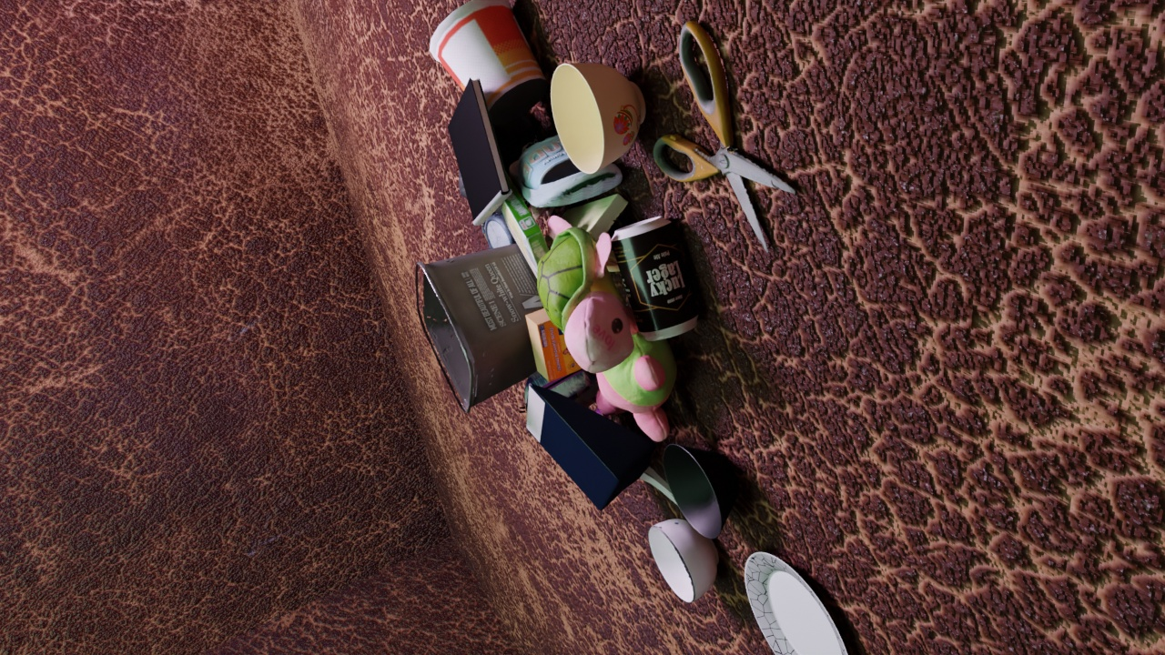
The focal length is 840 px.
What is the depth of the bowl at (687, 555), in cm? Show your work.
Edges: (658, 522), (701, 596)
Actual span ≈ 11.9 cm
Span in the image = √((701 − 658)² + (596 − 522)²) = 86 px
Distance from the camera = focal length × actual span ÷ span in the image = 840 × 11.9 ÷ 86 = 116.2 cm
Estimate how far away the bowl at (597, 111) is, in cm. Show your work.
Edges: (594, 63), (594, 172)
Actual span ≈ 11.9 cm
Span in the image = 172 − 63 = 109 px
Distance from the camera = focal length × actual span ÷ span in the image = 840 × 11.9 ÷ 109 = 91.7 cm
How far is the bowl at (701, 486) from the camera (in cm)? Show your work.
Edges: (703, 450), (703, 536)
Actual span ≈ 10.7 cm
Span in the image = 536 − 450 = 86 px
Distance from the camera = focal length × actual span ÷ span in the image = 840 × 10.7 ÷ 86 = 104.5 cm
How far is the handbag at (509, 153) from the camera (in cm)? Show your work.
Edges: (531, 108), (475, 224)
Actual span ≈ 19.1 cm
Span in the image = √((531 − 475)² + (224 − 108)²) = 129 px
Distance from the camera = focal length × actual span ÷ span in the image = 840 × 19.1 ÷ 129 = 124.4 cm
